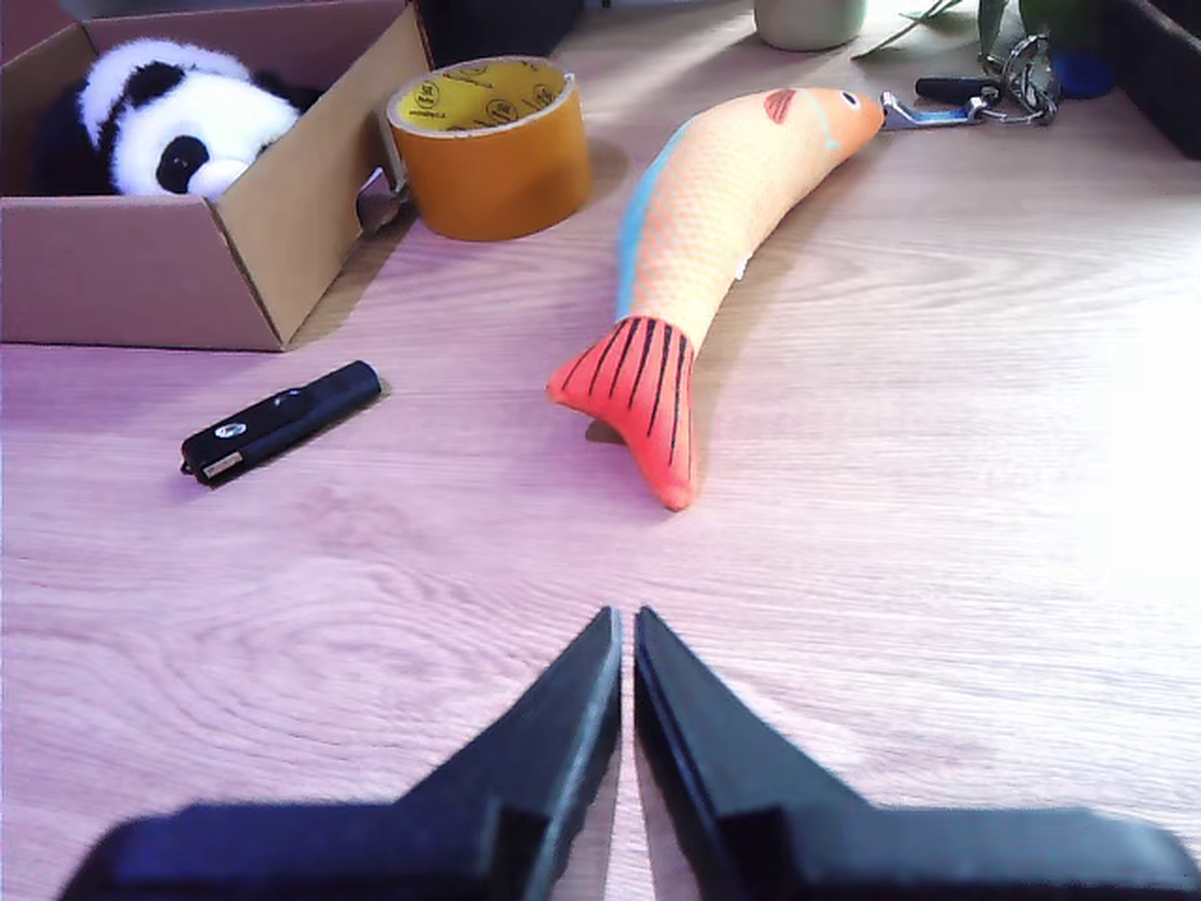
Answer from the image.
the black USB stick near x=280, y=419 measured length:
2.9 inches
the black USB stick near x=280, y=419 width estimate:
0.8 inches
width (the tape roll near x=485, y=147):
3.2 inches
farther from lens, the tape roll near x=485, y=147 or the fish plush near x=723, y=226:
the tape roll
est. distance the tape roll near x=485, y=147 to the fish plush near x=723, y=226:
4.6 inches
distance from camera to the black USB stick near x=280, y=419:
11.9 inches
